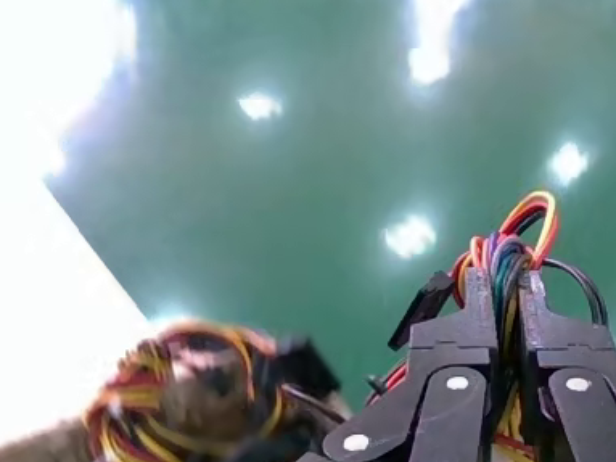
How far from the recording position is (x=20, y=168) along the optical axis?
38.32 inches

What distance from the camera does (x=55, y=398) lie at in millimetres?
708

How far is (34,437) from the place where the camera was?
38.7 centimetres

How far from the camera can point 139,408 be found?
384 mm

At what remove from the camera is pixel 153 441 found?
1.250 ft

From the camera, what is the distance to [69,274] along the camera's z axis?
33.00 inches

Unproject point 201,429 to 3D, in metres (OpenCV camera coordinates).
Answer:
(-0.056, 0.109, 0.398)

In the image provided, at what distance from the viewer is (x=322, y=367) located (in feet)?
1.290

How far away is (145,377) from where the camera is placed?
396mm

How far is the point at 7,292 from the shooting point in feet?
2.659
